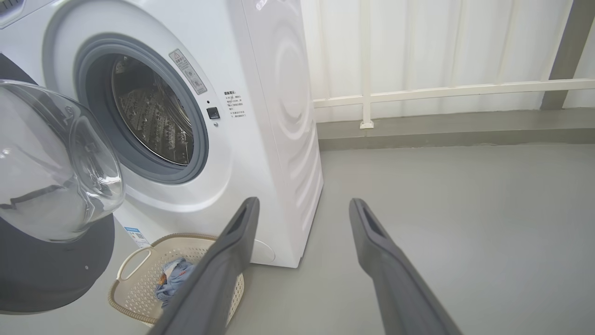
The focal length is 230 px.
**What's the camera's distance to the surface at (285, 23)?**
20.4 inches.

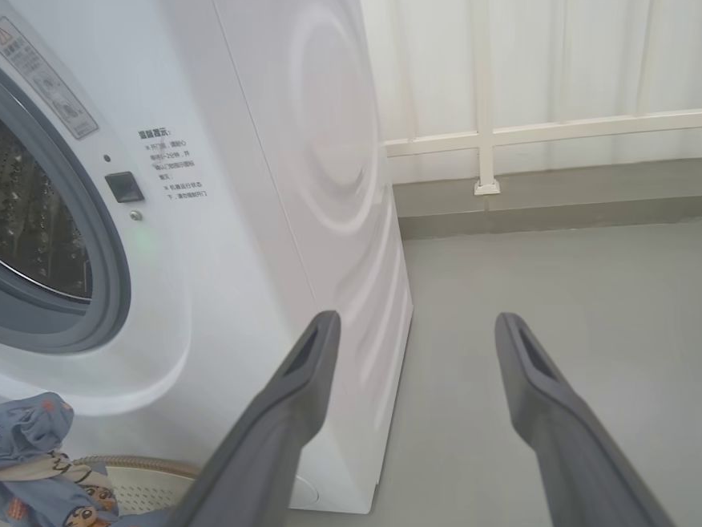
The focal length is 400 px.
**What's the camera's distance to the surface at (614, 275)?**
31.1 inches.

